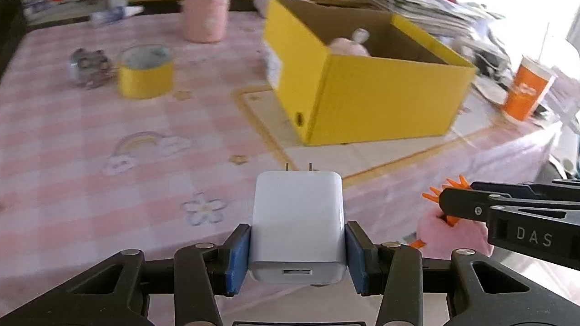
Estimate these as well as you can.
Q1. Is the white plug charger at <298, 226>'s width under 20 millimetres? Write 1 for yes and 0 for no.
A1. 0

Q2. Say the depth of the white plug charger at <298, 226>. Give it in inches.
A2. 5.3 inches

